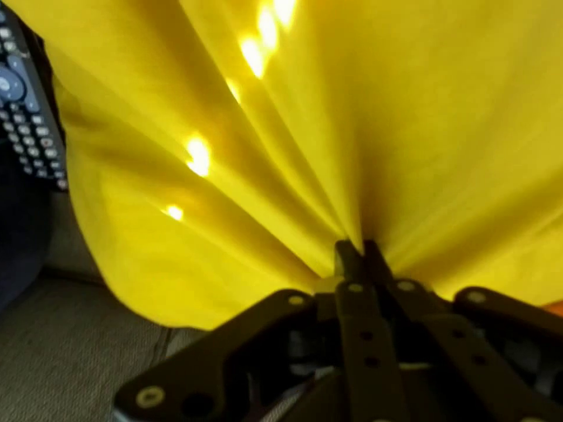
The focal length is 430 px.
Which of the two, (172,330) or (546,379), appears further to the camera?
(172,330)

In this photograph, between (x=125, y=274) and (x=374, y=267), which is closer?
(x=374, y=267)

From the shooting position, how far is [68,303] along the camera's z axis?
42.1 centimetres

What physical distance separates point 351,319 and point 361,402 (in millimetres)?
32

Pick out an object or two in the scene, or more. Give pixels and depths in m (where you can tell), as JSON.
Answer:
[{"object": "yellow pillow", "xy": [430, 117]}, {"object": "remote control", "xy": [12, 87], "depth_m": 0.309}]

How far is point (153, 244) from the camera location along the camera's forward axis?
277mm

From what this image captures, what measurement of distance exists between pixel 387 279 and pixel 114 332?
347 millimetres

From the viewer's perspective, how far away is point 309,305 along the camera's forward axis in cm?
12.0

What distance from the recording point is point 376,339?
9.6cm

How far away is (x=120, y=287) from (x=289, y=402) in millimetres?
229

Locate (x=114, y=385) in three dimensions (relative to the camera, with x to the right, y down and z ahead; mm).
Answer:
(-149, 156, 381)

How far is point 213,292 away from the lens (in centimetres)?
28.7

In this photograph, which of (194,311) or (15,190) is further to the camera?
(15,190)

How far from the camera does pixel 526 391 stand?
7.7 centimetres

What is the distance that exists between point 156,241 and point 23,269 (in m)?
0.190

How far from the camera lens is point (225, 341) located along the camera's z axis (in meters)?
0.102

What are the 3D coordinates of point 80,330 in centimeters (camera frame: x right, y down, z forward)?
(-18.8, 11.2, 40.3)

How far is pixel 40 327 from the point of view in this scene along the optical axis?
0.397m
